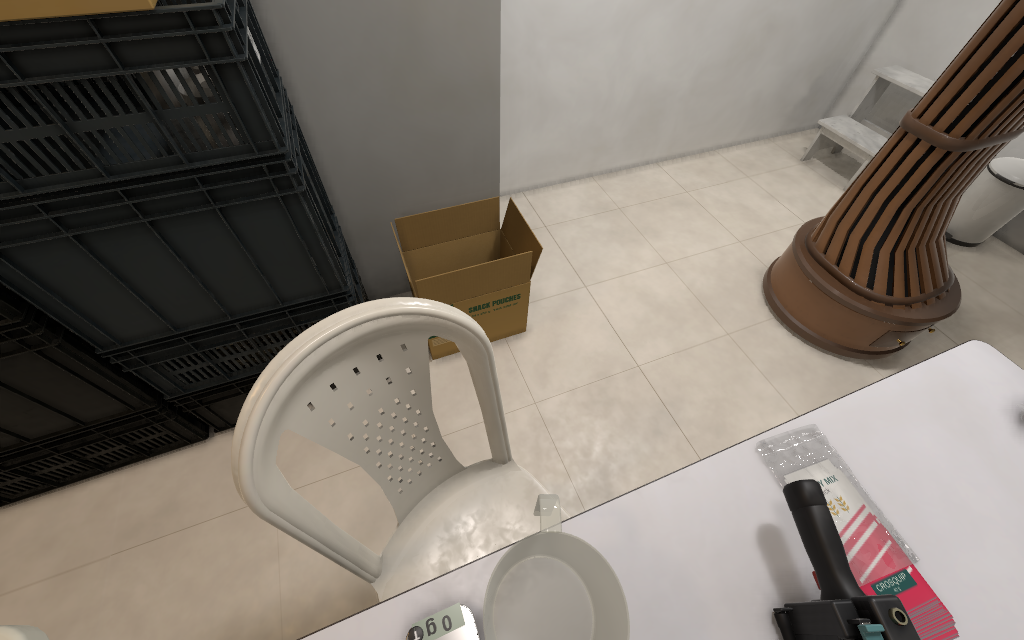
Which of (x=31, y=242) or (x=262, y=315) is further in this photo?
(x=262, y=315)

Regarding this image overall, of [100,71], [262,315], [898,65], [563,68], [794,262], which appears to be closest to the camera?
[100,71]

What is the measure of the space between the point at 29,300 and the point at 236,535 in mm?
805

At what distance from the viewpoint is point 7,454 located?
3.539 feet

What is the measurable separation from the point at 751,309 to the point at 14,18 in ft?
7.141

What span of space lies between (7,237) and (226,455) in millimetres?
864

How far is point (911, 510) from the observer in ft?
1.949

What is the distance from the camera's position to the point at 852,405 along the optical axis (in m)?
0.695

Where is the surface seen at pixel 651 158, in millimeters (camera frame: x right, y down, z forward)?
(852, -986, 2449)

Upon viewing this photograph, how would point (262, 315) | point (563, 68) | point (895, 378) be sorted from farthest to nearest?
point (563, 68) > point (262, 315) > point (895, 378)

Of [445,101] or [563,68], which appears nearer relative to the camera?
[445,101]

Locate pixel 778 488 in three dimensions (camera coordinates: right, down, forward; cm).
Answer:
(40.4, 25.5, 60.8)

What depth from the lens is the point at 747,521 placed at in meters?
0.579

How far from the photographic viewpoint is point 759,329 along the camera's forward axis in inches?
68.21

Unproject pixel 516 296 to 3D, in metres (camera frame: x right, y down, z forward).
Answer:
(0.017, -0.086, 1.476)

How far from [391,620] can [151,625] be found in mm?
1092

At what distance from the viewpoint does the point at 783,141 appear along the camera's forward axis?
2693mm

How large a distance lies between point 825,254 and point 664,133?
1175 mm

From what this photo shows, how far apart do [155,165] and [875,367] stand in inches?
92.97

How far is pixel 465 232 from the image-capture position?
1.554 m

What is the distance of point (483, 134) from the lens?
1363 millimetres

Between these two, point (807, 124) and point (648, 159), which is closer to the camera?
point (648, 159)

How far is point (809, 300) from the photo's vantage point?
1608 millimetres
